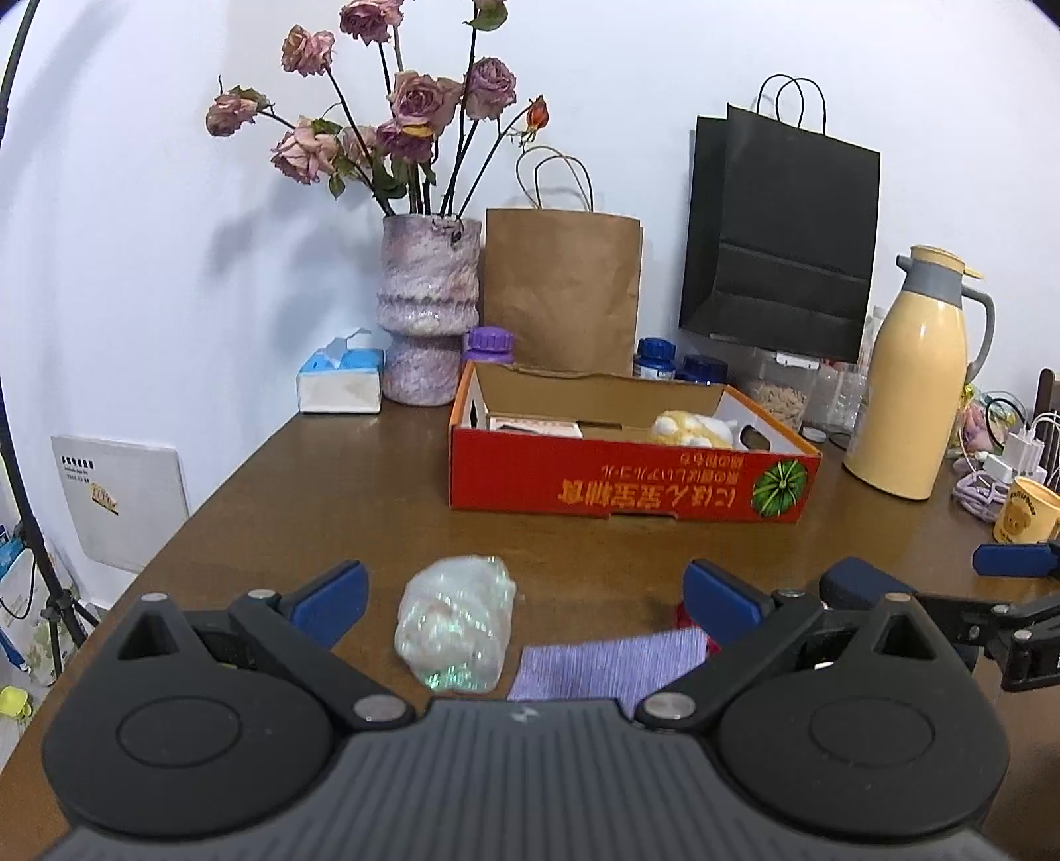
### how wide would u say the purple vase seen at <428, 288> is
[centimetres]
around 12.2 centimetres

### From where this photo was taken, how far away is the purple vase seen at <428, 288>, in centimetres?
around 54.9 centimetres

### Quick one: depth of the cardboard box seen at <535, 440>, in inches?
around 14.5 inches

